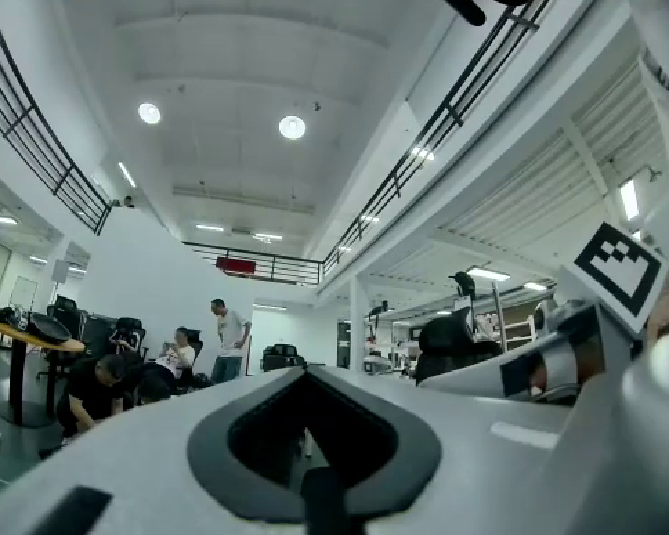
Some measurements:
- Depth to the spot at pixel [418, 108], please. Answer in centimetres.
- ~282.9 centimetres
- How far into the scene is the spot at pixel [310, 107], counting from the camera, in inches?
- ~163.3 inches
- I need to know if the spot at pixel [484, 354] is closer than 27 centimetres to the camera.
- no
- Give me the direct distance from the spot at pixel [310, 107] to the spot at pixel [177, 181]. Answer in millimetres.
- ~5214 millimetres
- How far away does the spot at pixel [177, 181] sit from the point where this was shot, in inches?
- ~224.9 inches
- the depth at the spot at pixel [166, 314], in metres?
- ~3.036 metres
